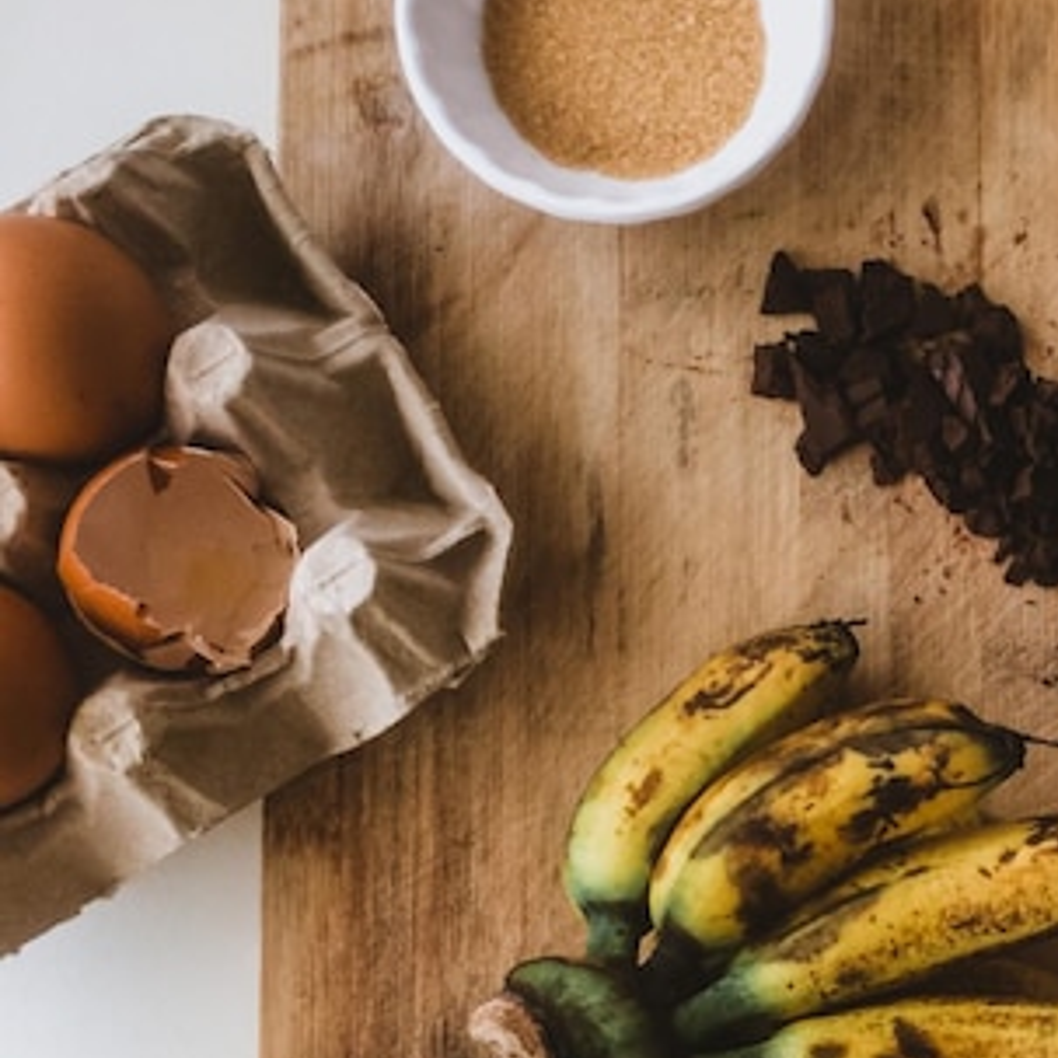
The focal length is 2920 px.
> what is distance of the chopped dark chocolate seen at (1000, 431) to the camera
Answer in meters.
0.592
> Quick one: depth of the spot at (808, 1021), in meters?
0.539
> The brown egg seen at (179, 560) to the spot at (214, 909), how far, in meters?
0.082
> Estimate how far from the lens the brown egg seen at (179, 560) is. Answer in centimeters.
56.8
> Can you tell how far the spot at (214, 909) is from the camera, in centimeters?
61.1
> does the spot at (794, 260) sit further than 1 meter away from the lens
no
